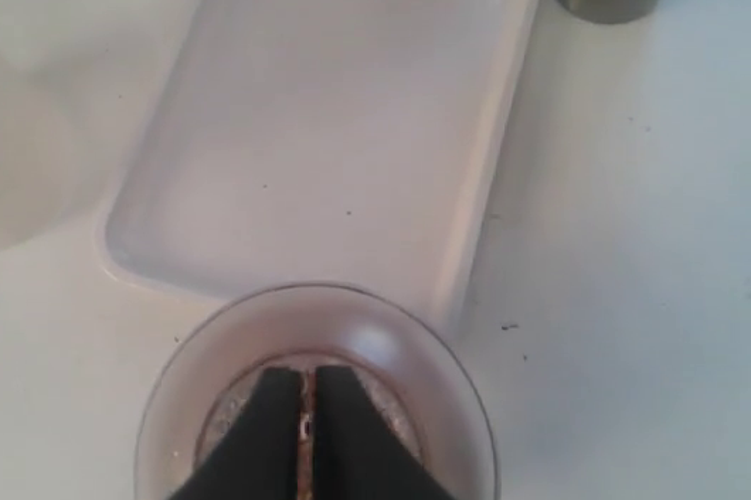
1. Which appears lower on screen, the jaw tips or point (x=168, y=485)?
point (x=168, y=485)
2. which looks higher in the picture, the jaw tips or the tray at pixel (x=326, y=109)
the tray at pixel (x=326, y=109)
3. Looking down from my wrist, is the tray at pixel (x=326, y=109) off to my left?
no
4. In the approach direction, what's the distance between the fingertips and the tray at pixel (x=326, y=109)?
approx. 258 millimeters
